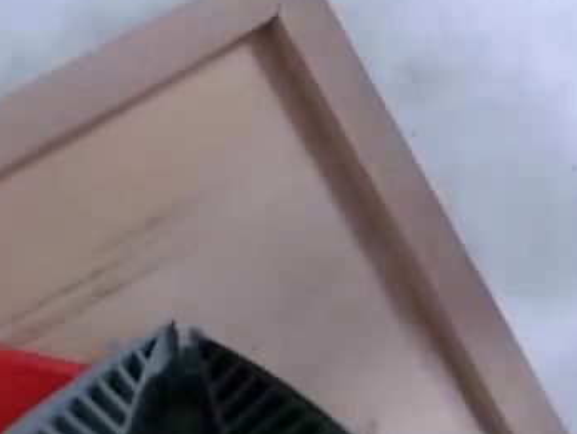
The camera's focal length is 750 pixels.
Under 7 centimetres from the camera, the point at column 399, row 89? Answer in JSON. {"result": false}
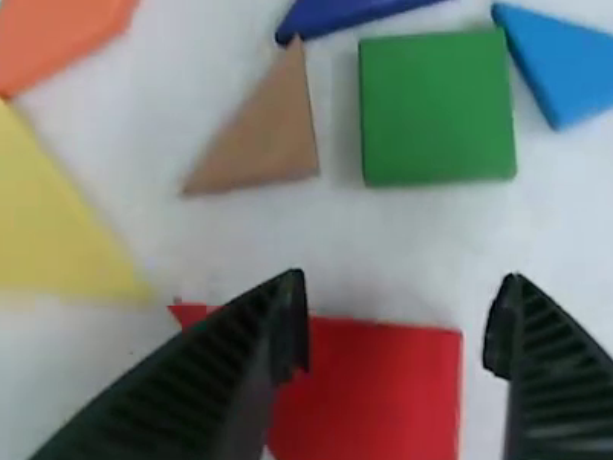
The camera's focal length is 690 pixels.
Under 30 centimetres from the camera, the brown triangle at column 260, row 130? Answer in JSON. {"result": true}
